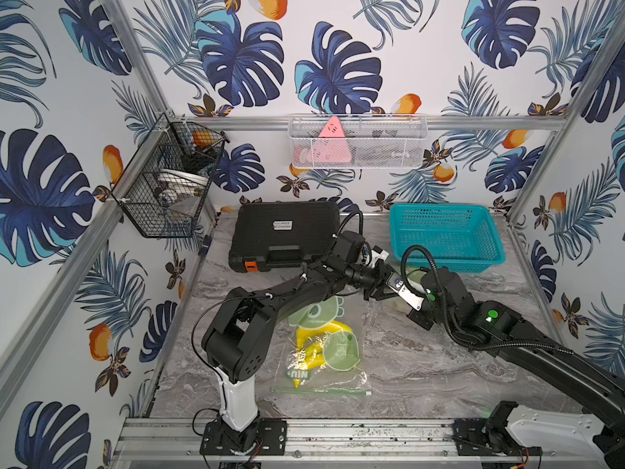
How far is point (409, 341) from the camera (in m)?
0.919
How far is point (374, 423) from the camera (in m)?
0.788
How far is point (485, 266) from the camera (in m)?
1.043
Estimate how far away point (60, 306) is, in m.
0.563
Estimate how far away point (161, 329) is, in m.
0.948
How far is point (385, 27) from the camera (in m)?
0.772
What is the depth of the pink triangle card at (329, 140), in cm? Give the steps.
True size ≈ 12.8 cm
Opposite edges: (329, 117), (329, 163)
Apparent size = 163 - 117 = 46 px
Focal length ≈ 310 px
Distance from the camera = focal length * true size / apparent size = 310 * 12.8 / 46 = 86.3 cm
